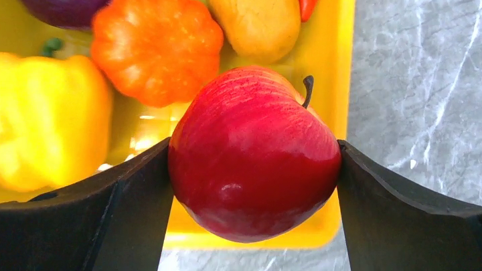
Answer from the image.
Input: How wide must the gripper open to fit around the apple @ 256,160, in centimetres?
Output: 6.6cm
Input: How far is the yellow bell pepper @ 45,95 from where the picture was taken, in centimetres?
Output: 16.0cm
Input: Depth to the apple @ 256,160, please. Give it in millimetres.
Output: 102mm
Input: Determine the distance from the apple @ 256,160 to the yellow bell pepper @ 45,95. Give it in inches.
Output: 5.3in
